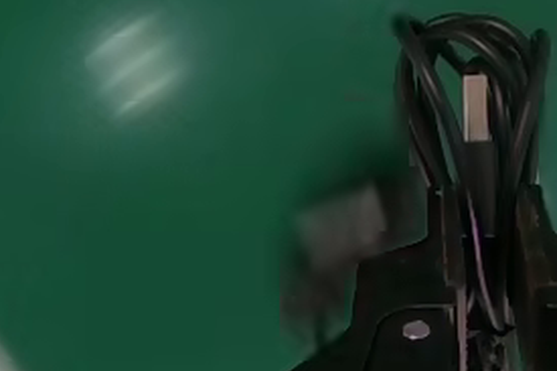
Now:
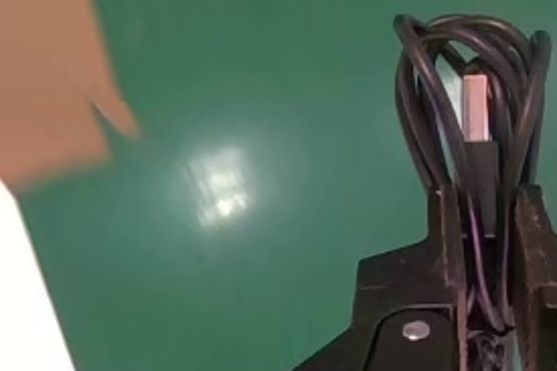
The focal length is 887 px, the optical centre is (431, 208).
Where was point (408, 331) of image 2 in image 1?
on the gripper
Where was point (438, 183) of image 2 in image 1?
on the gripper
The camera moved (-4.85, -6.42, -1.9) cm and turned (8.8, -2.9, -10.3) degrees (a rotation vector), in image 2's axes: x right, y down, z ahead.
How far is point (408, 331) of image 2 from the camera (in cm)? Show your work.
In image 1: it moves with the camera, so can't triangulate
Estimated depth ≈ 11.6 cm
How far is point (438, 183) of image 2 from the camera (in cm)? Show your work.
In image 1: it moves with the camera, so can't triangulate
Estimated depth ≈ 15.9 cm
